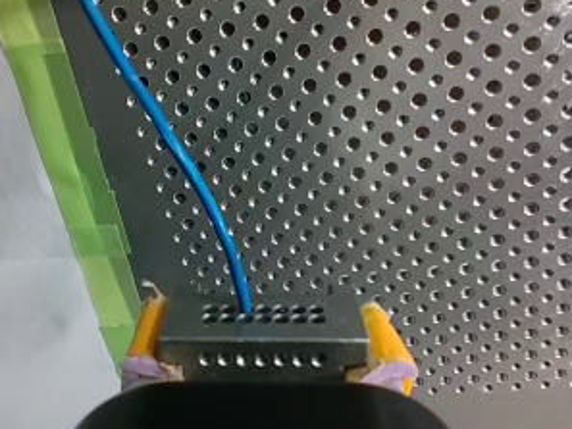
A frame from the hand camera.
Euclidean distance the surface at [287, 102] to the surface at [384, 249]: 0.119 m.
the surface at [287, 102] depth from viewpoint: 0.350 m.
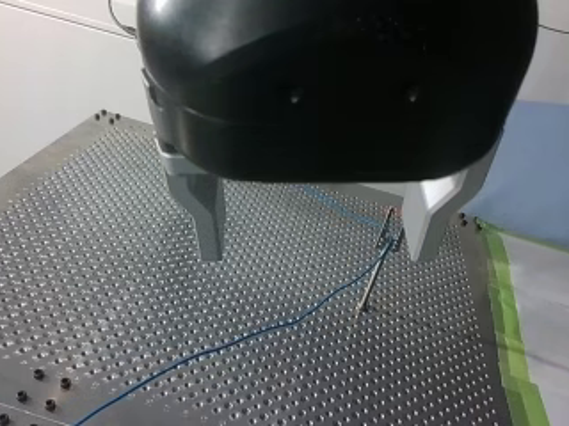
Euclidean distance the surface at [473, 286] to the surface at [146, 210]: 0.548 m.
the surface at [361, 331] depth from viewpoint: 0.733 m.
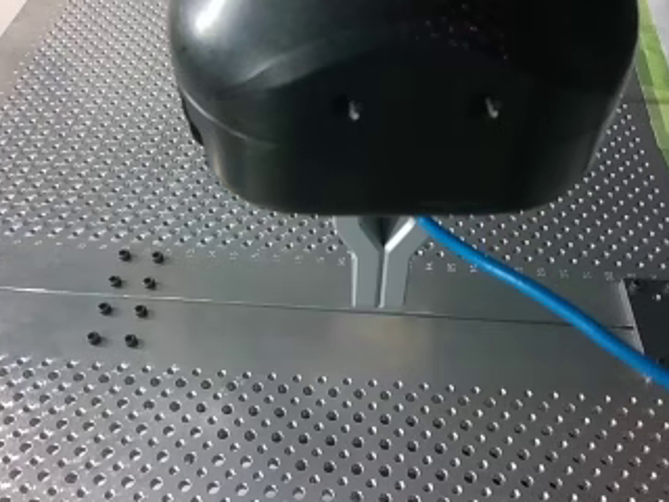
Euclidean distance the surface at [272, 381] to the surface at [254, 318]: 0.063 m.
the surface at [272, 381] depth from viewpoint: 0.494 m.
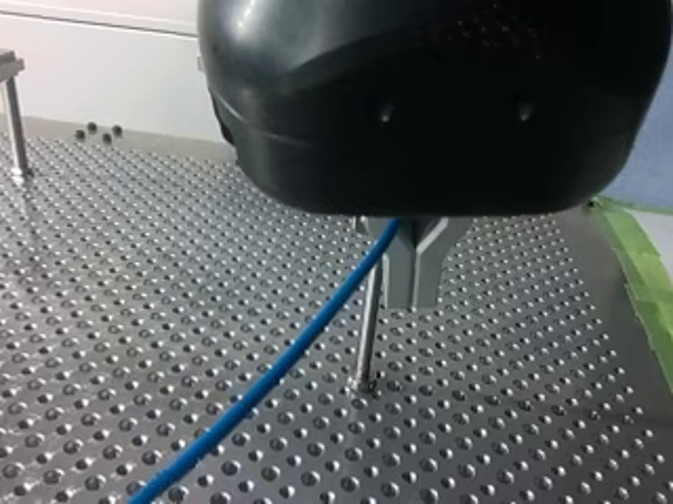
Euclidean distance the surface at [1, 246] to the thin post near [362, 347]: 0.300 m.
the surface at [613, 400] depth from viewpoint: 0.393 m.
